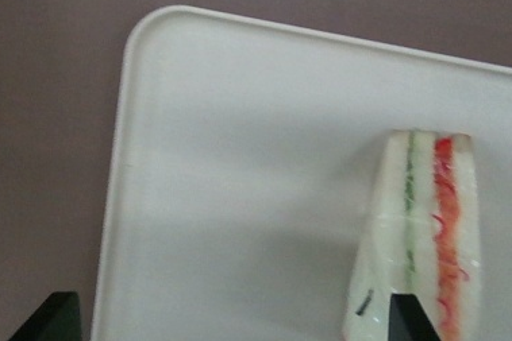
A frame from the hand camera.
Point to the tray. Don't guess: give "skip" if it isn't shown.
(220, 206)

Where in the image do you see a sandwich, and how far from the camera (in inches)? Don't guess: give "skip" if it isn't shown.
(426, 235), 10.6 inches

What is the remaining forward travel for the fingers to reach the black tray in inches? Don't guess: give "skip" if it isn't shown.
skip

